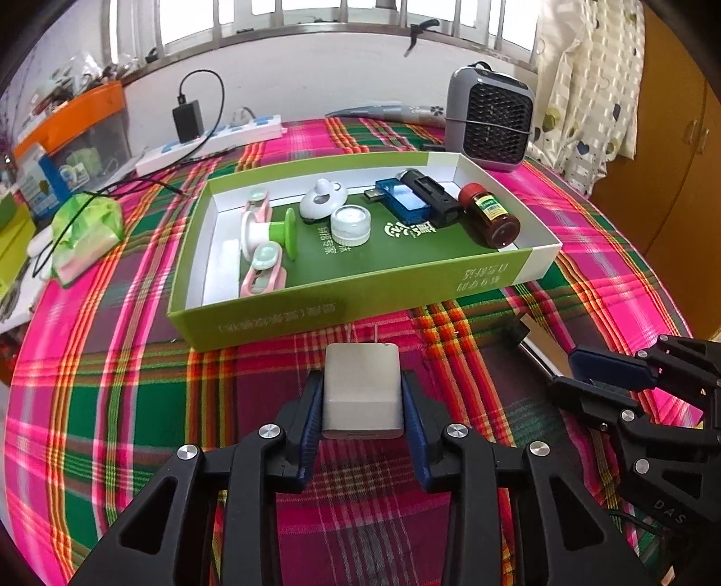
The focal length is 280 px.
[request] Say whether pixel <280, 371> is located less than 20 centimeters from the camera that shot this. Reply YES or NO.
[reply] YES
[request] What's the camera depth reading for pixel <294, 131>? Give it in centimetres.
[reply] 37.4 centimeters
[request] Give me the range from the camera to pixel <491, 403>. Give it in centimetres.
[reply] 12.2 centimeters
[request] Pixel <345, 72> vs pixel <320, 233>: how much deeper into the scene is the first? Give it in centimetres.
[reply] 25.9 centimeters
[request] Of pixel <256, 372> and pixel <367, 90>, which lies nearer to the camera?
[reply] pixel <256, 372>
